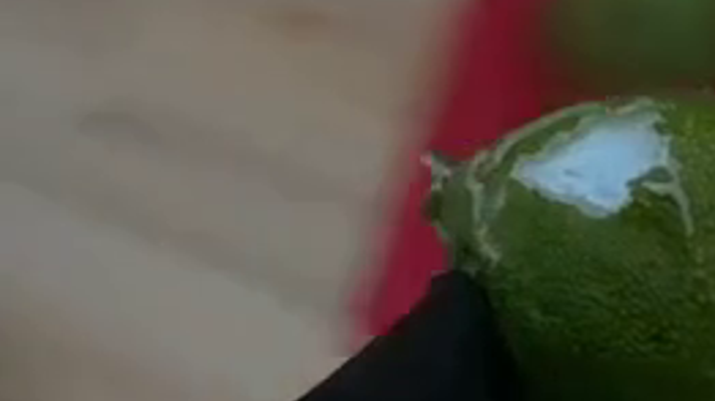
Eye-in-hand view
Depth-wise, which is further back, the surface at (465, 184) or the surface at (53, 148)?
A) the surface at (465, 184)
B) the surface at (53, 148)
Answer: B
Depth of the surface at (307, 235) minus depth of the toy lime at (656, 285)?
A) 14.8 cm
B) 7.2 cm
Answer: A
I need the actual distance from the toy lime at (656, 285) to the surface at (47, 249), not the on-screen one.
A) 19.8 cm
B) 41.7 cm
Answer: A
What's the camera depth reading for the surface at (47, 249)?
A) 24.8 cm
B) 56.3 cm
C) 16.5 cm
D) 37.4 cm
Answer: A
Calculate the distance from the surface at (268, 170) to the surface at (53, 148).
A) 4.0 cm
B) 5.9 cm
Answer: B
